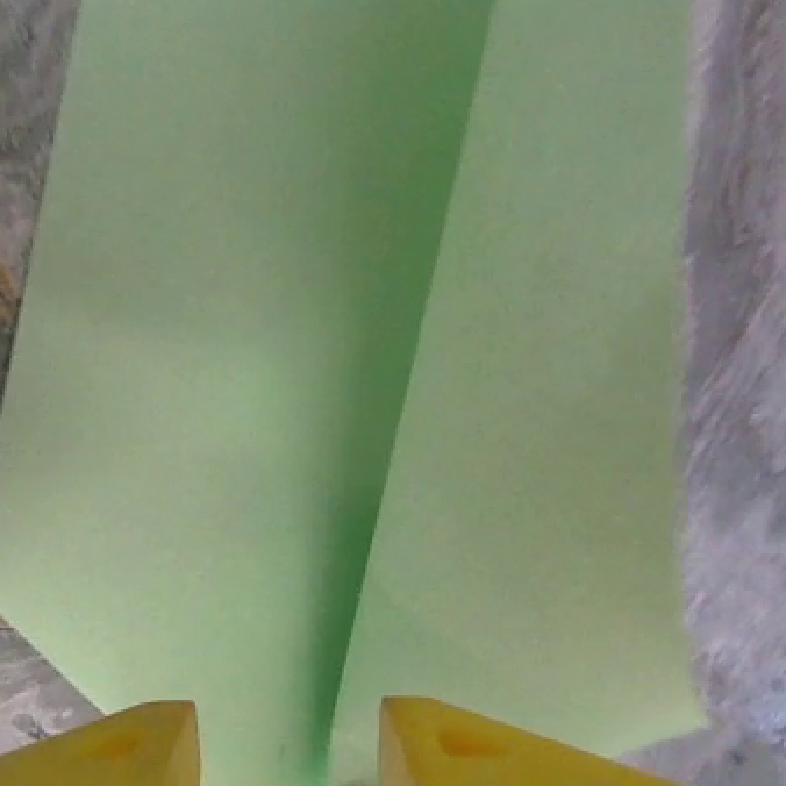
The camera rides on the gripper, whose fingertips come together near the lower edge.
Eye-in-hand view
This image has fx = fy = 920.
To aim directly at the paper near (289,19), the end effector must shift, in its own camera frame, up.
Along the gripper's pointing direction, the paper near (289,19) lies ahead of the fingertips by 52 millimeters.
